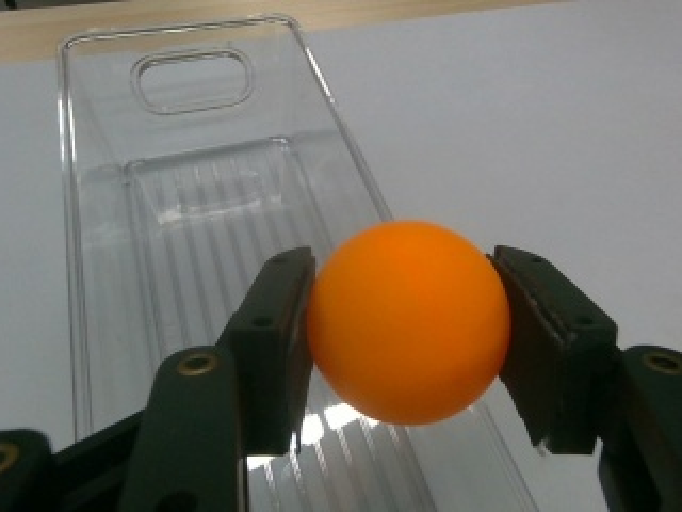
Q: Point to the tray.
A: (x=184, y=182)
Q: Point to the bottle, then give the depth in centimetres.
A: I don't see the bottle anywhere in the frame.
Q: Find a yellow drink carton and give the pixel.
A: No yellow drink carton in view, so I can't say.
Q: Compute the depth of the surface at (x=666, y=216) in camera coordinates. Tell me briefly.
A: The camera sees the surface at (x=666, y=216) at a depth of 26.4cm.
